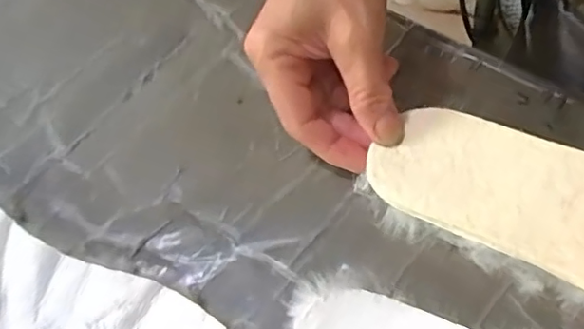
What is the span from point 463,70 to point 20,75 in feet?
0.883

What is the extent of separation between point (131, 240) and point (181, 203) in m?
0.031

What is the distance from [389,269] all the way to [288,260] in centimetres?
5.1

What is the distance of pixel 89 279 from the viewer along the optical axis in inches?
11.27

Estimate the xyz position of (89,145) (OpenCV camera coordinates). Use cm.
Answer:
(-10.9, -0.9, 35.5)

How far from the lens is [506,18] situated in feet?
1.393

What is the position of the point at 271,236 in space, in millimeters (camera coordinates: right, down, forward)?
(-9, 37, 299)

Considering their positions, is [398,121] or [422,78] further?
[422,78]

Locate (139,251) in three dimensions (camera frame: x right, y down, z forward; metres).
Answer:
(-0.074, 0.045, 0.307)

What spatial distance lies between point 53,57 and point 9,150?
7.2 centimetres

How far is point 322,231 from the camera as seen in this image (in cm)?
29.6

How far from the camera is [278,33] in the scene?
28.6 cm

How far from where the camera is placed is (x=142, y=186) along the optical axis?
1.088ft

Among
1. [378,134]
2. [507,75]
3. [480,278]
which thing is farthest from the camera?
[507,75]

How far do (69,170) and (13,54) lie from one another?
10.8 cm

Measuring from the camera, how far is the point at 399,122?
29.8 cm

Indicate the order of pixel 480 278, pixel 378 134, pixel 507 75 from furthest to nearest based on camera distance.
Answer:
pixel 507 75 > pixel 378 134 > pixel 480 278

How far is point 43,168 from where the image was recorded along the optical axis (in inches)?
13.74

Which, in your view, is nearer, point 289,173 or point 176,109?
point 289,173

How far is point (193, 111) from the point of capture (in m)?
0.355

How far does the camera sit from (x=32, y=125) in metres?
0.369

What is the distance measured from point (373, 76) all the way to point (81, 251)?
0.167m
